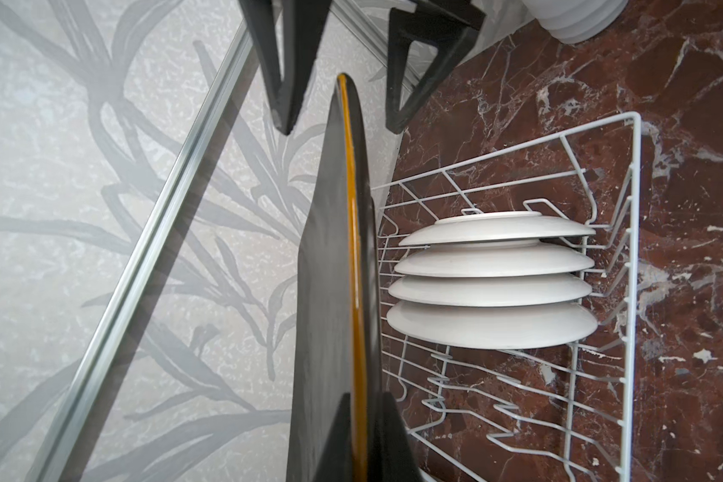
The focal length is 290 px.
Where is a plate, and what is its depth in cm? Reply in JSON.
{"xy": [559, 323], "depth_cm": 21.6}
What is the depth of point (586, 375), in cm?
27.8
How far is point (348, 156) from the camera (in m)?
0.09
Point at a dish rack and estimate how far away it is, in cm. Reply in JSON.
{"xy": [539, 402], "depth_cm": 31.8}
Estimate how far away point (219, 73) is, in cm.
47.8
